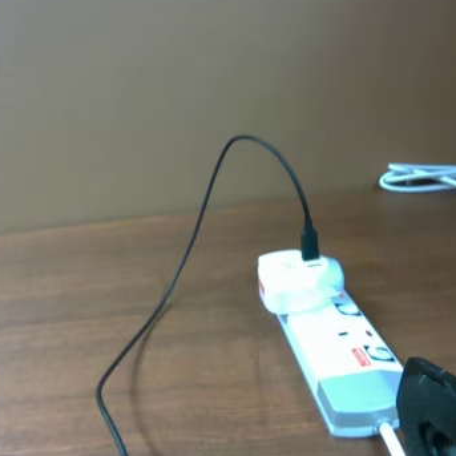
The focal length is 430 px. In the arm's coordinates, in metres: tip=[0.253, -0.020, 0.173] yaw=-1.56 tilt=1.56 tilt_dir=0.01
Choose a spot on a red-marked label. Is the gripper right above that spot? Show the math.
Red-marked label: at (359, 352)
Where the gripper would land: below the picture
Offset right in the picture ≈ 0.105 m
Offset up in the picture ≈ 0.170 m
Picture right, in the arm's axes = (cos(yaw), sin(yaw)) = (cos(-1.56), sin(-1.56)) = (0.011, -1.000)
Picture up, in the arm's axes = (-sin(yaw), cos(yaw)) = (1.000, 0.011)
Move = offset right · picture right + offset up · picture up = 0.105 · (0.011, -1.000) + 0.170 · (1.000, 0.011) = (0.171, -0.103) m
New position = tip + move = (0.253, -0.020) + (0.171, -0.103) = (0.424, -0.123) m
Length of the move = √(0.171² + (-0.103)²) = 0.200 m
Lined up (within 0.02 m)? 0.200 ≥ 0.02, so no
